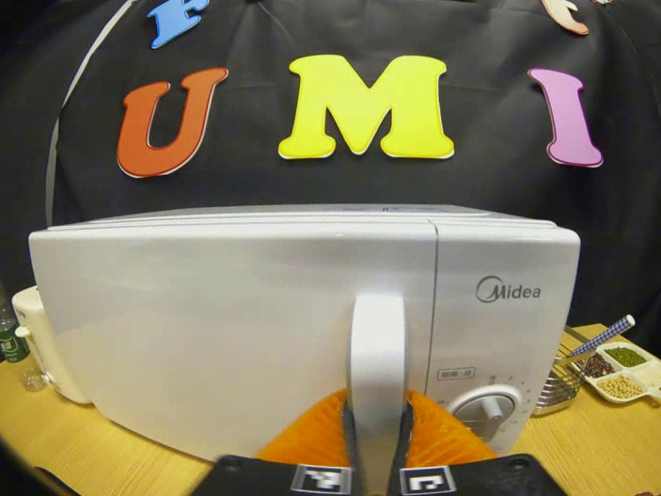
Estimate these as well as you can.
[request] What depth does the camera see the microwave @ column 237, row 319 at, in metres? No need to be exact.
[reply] About 0.13 metres from the camera.
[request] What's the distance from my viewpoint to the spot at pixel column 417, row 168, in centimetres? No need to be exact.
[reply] Somewhere near 53 centimetres.
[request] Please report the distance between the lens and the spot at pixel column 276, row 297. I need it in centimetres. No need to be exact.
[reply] Depth: 13 centimetres.
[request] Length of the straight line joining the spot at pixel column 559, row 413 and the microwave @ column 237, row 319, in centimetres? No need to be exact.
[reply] That's roughly 36 centimetres.
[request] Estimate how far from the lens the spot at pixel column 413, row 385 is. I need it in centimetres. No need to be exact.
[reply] 12 centimetres, roughly.
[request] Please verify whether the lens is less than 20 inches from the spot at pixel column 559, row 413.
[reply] yes
